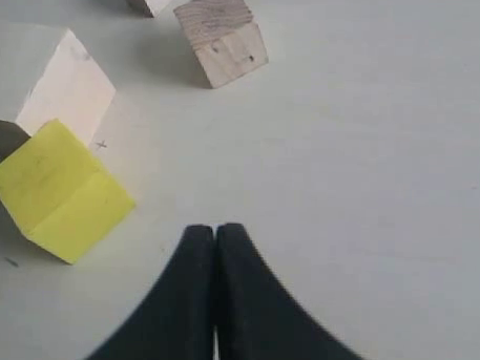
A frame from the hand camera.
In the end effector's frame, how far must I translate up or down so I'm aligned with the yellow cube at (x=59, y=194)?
Down 3 inches.
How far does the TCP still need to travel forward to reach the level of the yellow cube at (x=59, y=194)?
7 inches.
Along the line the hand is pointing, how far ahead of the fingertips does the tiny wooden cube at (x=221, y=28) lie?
10 inches.
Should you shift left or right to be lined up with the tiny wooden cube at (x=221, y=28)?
Right.
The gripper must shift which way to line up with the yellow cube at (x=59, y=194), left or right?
Left.
